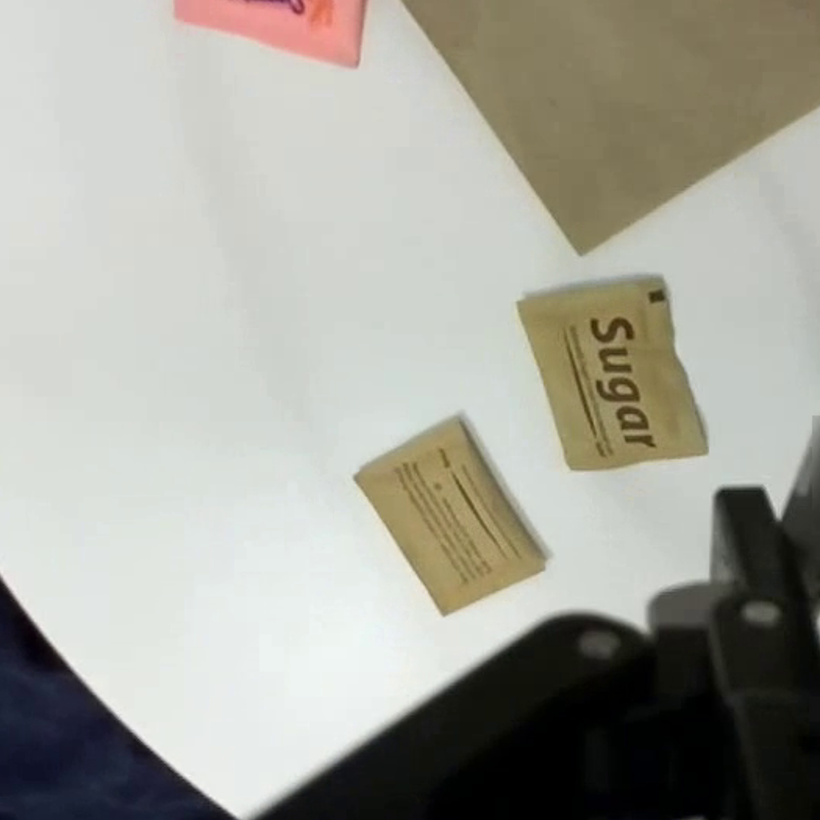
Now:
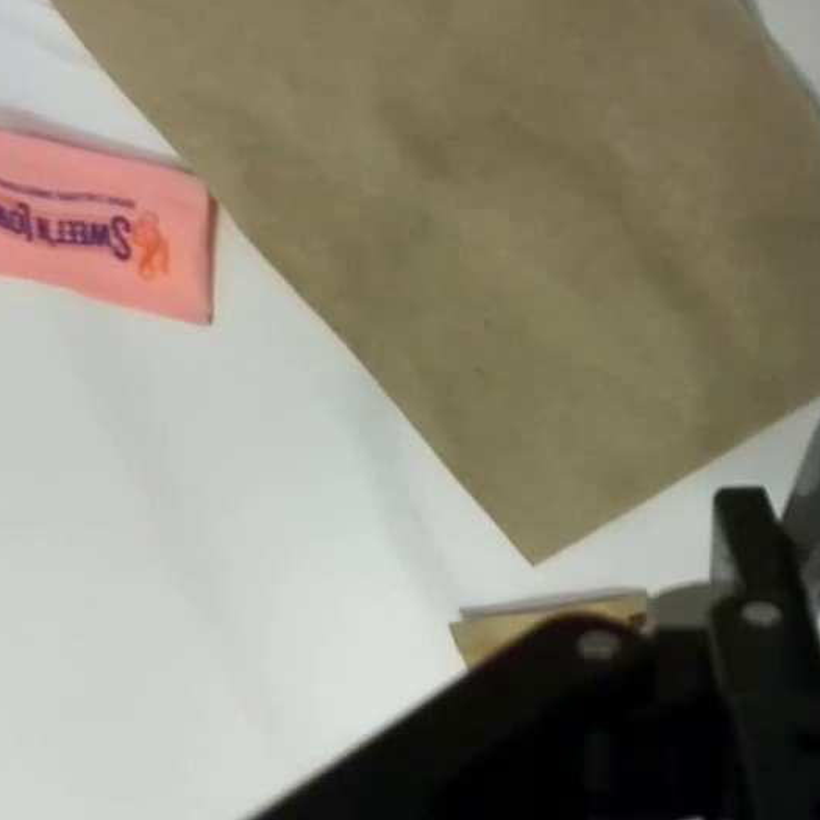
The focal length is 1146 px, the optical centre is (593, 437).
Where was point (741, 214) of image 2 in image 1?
out of view
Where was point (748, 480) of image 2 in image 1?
[737, 189]
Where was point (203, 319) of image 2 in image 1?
[352, 62]
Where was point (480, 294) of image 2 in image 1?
[557, 42]
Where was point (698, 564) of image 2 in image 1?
[699, 256]
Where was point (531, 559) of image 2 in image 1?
[579, 251]
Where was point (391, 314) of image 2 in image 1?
[492, 57]
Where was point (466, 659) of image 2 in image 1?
[525, 334]
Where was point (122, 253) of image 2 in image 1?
[298, 9]
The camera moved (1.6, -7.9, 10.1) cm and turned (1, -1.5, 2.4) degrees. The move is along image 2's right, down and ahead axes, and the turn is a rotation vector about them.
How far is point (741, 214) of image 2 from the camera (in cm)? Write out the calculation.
Same point in image 1: out of view, so can't triangulate
Depth ≈ 21.4 cm
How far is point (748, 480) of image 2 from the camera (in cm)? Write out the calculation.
Same point in image 1: (737, 189)
Lens distortion: small
Without the rotation = (737, 189) rotated by (-1, 1.5, -2.4) degrees = (757, 203)
Disparity in y = 203 − 480 = -277 px
Pixels from centre = 203 − 437 = -234 px
Depth = (focal length × move down − pixels from centre × move ahead) ÷ disparity = (1146 × (-7.9) − (-234) × 10.1) ÷ (-277) = (-9053.4 − (-2363.4)) ÷ (-277) = -6690 ÷ (-277) = 24.2 cm
